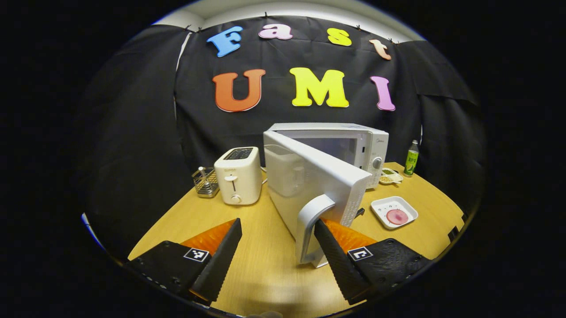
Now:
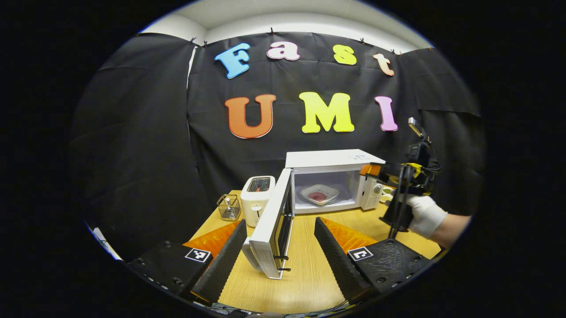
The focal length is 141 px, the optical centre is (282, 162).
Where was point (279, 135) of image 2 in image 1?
[267, 108]
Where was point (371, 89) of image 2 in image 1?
[367, 69]
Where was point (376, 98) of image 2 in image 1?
[372, 77]
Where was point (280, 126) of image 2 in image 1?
[269, 99]
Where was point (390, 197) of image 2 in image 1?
[390, 178]
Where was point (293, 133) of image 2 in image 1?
[282, 106]
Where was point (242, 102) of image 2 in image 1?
[230, 77]
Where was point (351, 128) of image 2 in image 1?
[345, 104]
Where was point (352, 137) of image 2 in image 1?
[346, 113]
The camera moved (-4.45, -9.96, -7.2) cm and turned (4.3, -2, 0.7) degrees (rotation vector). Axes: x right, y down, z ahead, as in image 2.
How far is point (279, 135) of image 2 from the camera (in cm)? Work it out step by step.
In image 1: (267, 108)
Lens distortion: too large to triangulate
Depth by eye ≈ 85.4 cm
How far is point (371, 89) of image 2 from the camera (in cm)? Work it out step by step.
In image 1: (367, 69)
Lens distortion: too large to triangulate
Depth by eye ≈ 75.7 cm
